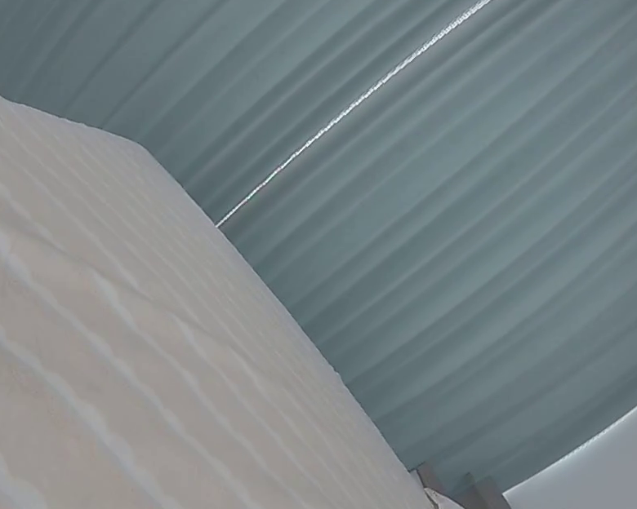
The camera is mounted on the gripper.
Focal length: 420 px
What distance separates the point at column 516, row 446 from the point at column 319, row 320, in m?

1.10 metres.

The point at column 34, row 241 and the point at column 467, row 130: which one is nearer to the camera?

The point at column 34, row 241.

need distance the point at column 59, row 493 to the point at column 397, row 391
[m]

1.69 metres.

